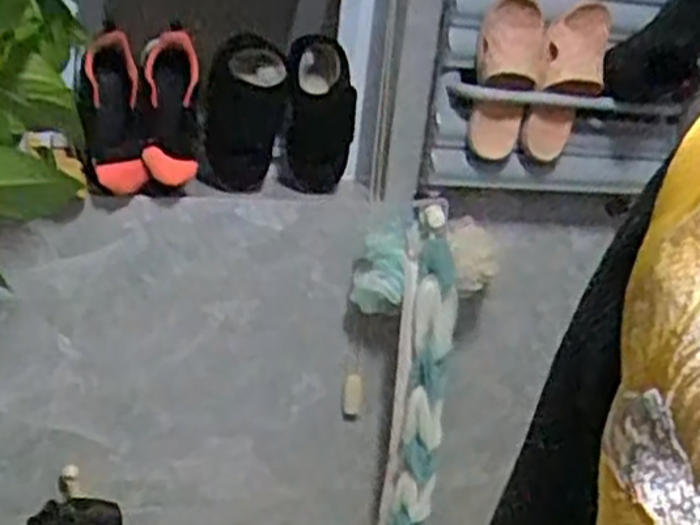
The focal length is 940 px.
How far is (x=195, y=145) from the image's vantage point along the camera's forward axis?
5.320ft

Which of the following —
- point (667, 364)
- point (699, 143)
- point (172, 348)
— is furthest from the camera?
point (172, 348)

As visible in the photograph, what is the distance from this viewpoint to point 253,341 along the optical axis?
1506 mm

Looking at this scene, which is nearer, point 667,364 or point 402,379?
point 667,364

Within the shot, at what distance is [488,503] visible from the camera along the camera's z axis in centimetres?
174.4

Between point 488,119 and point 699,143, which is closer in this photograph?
point 699,143

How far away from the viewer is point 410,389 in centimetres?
156.7

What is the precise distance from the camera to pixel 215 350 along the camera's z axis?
1592 millimetres

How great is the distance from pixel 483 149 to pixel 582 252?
0.912ft

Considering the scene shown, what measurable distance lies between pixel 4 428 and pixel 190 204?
0.467 metres

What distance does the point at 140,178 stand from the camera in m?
1.442

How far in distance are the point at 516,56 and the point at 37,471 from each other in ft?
3.335

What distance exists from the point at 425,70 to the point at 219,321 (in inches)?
21.52

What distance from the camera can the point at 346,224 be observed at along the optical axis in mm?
1661

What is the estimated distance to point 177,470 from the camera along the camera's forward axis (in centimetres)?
161.6

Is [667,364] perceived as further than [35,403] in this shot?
No

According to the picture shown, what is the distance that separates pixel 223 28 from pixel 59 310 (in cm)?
51.7

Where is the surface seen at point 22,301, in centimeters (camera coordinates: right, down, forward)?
(-51.0, 6.1, 144.5)

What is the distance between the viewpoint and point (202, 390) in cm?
160.7

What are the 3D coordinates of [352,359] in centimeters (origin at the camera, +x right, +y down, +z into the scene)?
(0.4, 16.3, 157.6)

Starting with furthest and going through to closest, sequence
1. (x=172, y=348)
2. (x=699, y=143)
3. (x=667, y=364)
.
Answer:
1. (x=172, y=348)
2. (x=699, y=143)
3. (x=667, y=364)

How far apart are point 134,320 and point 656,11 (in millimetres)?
972

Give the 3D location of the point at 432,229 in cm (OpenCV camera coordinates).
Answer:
(13.4, -5.3, 153.2)
